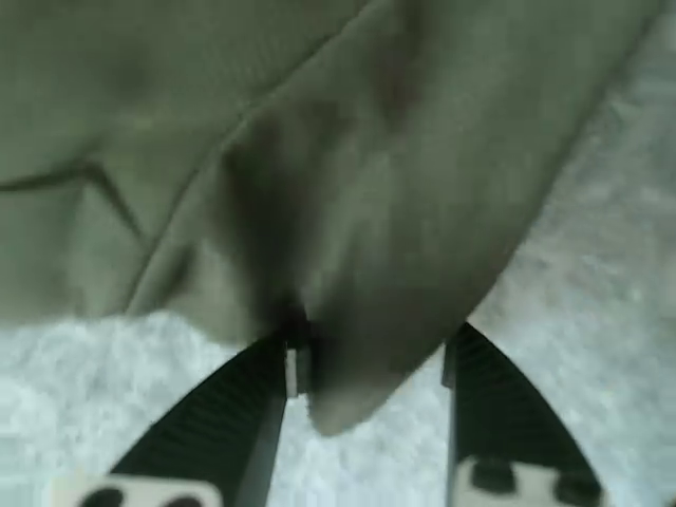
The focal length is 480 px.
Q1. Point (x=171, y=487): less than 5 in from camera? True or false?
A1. true

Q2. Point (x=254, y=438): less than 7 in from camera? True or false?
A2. true

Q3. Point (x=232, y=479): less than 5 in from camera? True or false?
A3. true

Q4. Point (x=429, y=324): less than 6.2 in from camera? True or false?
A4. true

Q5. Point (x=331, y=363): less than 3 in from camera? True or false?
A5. false

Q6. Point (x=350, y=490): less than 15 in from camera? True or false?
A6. true

